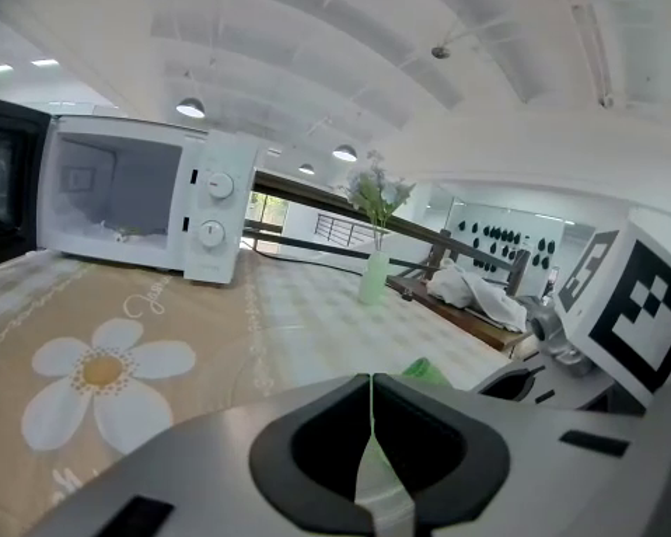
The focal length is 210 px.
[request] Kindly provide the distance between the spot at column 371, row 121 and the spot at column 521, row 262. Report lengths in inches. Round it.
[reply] Approximately 163 inches.
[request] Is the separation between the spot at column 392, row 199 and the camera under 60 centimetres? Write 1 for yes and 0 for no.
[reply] 1
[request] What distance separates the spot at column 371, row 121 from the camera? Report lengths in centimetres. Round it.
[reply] Approximately 415 centimetres.
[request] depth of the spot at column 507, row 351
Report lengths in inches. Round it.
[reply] Approximately 19 inches.
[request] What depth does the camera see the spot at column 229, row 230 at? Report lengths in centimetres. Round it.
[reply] Approximately 34 centimetres.
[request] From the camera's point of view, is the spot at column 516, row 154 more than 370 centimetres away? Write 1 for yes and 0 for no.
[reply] 0
